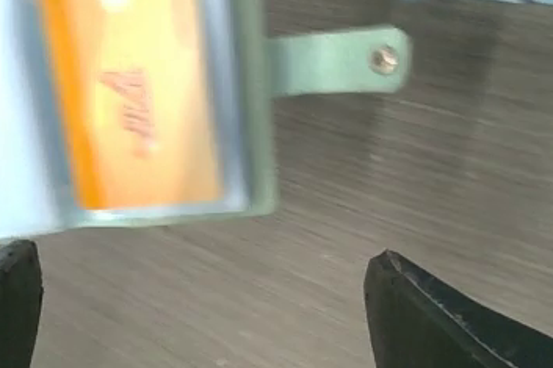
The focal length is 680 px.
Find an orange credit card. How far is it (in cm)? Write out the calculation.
Pixel: (121, 11)
Edge pixels: (57, 94), (208, 76)
Size in pixels = √((208 − 57)² + (94 − 76)²) = 152 px
Real size ≈ 5.3 cm
Depth = focal length × real size / size in pixels = 680 × 5.3 / 152 = 23.7 cm
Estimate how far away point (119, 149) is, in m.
0.244
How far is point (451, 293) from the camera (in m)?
0.112
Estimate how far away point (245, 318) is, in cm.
35.4
